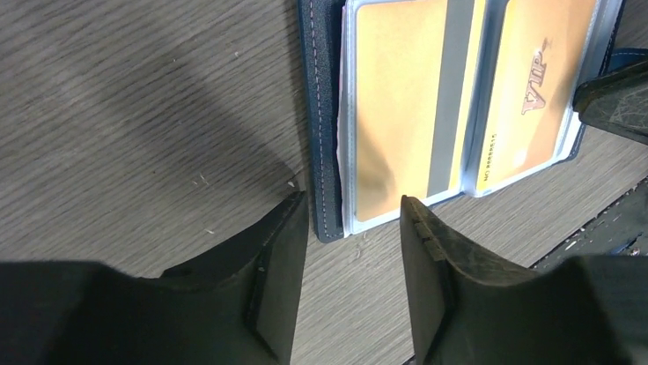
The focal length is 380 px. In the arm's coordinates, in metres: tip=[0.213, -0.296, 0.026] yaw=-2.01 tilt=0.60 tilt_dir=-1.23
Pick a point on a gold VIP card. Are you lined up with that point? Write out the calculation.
Gold VIP card: pixel (547, 17)
Going straight down, the gripper lands at: (344, 194)
Offset right in the image ≈ 0.088 m
Offset up in the image ≈ 0.065 m
Image right, in the arm's axes = (cos(yaw), sin(yaw)) = (cos(-2.01), sin(-2.01)) = (-0.425, -0.905)
Image up, in the arm's axes = (-sin(yaw), cos(yaw)) = (0.905, -0.425)
Move = offset right × image right + offset up × image up = 0.088 × (-0.425, -0.905) + 0.065 × (0.905, -0.425) = (0.021, -0.107) m
New position = tip + move = (0.213, -0.296) + (0.021, -0.107) = (0.234, -0.403) m
Distance to move = √(0.021² + (-0.107)²) = 0.109 m
Lined up (within 0.02 m)? 0.109 ≥ 0.02, so no
